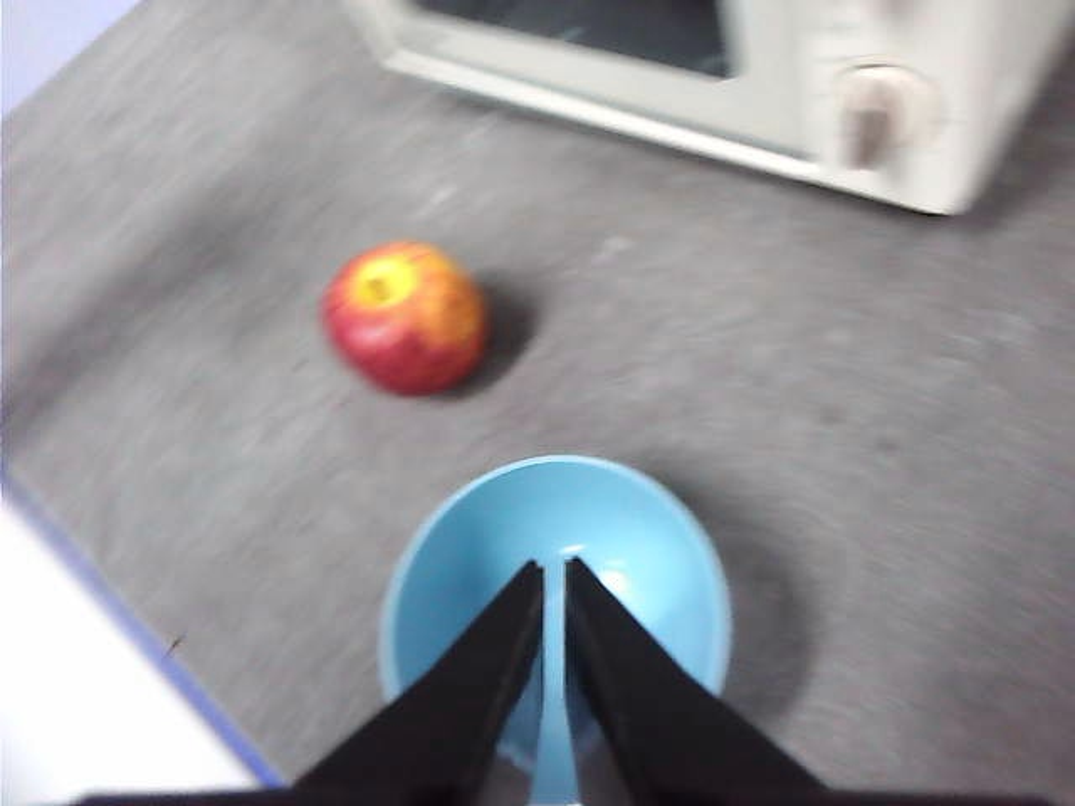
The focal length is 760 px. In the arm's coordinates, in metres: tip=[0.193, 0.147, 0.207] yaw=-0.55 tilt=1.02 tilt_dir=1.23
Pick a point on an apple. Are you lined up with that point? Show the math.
Apple: pixel (405, 318)
Spot straight below the gripper: (716, 772)
Offset right in the picture: about -0.105 m
Offset up in the picture: about 0.177 m
Picture right, in the arm's axes = (cos(yaw), sin(yaw)) = (cos(-0.55), sin(-0.55)) = (0.853, -0.523)
Picture up, in the arm's axes = (-sin(yaw), cos(yaw)) = (0.523, 0.853)
Move = offset right * picture right + offset up * picture up = -0.105 * (0.853, -0.523) + 0.177 * (0.523, 0.853) = (0.003, 0.206) m
Goal = tip + move = (0.193, 0.147) + (0.003, 0.206) = (0.196, 0.353) m
Length of the move = sqrt(0.003^2 + 0.206^2) = 0.206 m
Lined up (within 0.02 m)? 0.206 >= 0.02, so no
